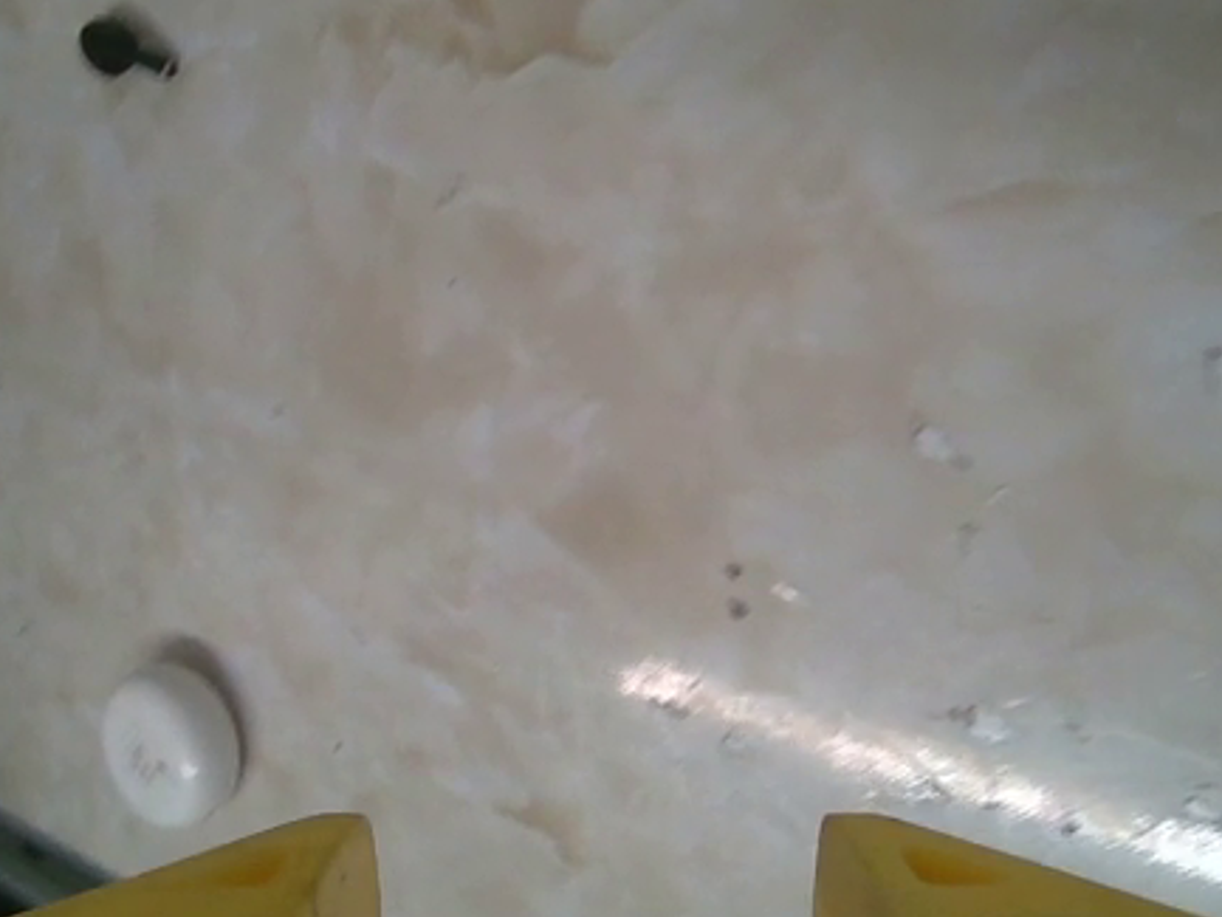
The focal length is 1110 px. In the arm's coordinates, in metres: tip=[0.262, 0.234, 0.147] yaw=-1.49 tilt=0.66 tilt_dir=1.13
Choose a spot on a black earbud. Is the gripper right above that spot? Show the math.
Black earbud: at (119, 43)
Spot straight below the gripper: (1002, 552)
Gap right in the image ≈ -0.239 m
Gap up in the image ≈ 0.118 m
Image right, in the arm's axes = (cos(yaw), sin(yaw)) = (cos(-1.49), sin(-1.49)) = (0.081, -0.997)
Image up, in the arm's axes = (-sin(yaw), cos(yaw)) = (0.997, 0.081)
Move = gap right × image right + gap up × image up = -0.239 × (0.081, -0.997) + 0.118 × (0.997, 0.081) = (0.098, 0.248) m
Goal = tip + move = (0.262, 0.234) + (0.098, 0.248) = (0.360, 0.482) m
Length of the move = √(0.098² + 0.248²) = 0.267 m
Lined up (within 0.02 m)? 0.267 ≥ 0.02, so no
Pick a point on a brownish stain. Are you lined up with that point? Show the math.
Brownish stain: at (509, 15)
Spot straight below the gripper: (1002, 552)
Gap right in the image ≈ -0.111 m
Gap up in the image ≈ 0.109 m
Image right, in the arm's axes = (cos(yaw), sin(yaw)) = (cos(-1.49), sin(-1.49)) = (0.081, -0.997)
Image up, in the arm's axes = (-sin(yaw), cos(yaw)) = (0.997, 0.081)
Move = gap right × image right + gap up × image up = -0.111 × (0.081, -0.997) + 0.109 × (0.997, 0.081) = (0.100, 0.119) m
Goal = tip + move = (0.262, 0.234) + (0.100, 0.119) = (0.362, 0.353) m
Length of the move = √(0.100² + 0.119²) = 0.155 m
Lined up (within 0.02 m)? 0.155 ≥ 0.02, so no
